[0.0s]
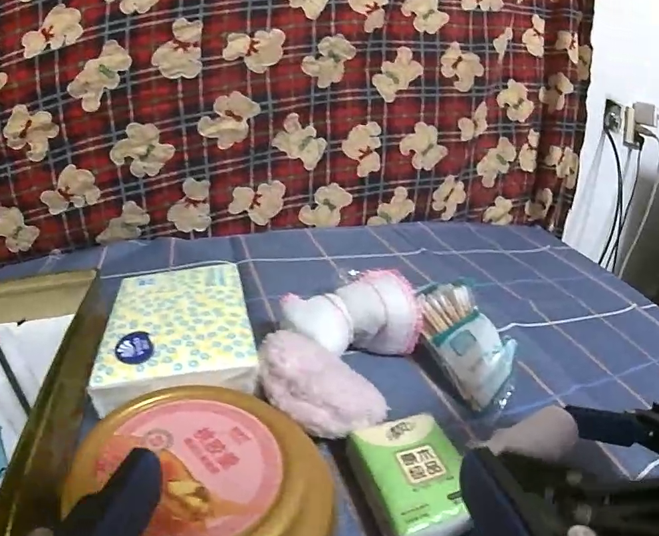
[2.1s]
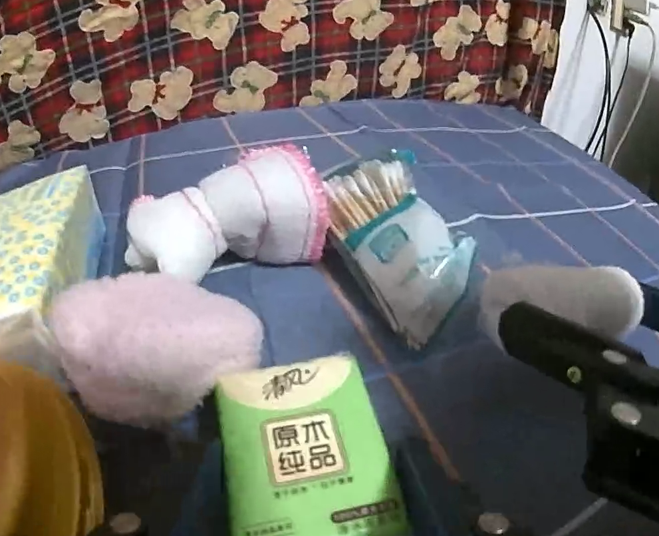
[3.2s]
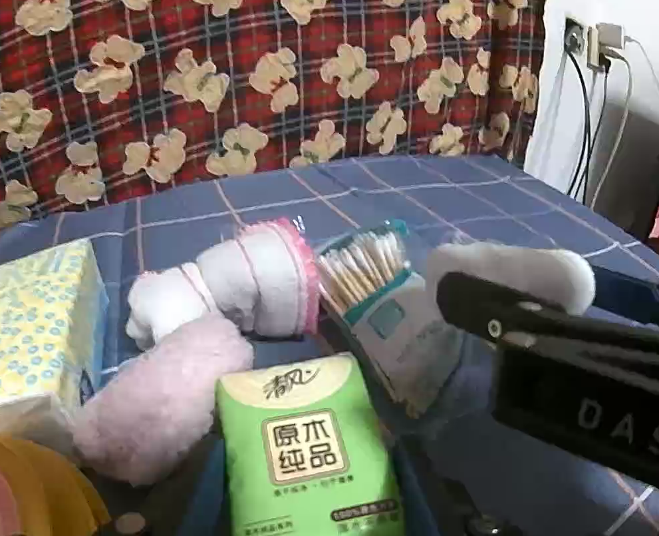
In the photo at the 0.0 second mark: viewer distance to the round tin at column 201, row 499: 120 millimeters
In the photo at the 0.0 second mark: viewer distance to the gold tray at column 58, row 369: 186 millimeters
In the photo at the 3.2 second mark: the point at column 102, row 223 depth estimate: 359 millimeters
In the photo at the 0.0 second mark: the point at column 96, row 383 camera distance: 176 millimeters
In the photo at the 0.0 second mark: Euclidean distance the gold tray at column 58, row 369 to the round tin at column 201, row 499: 129 millimeters
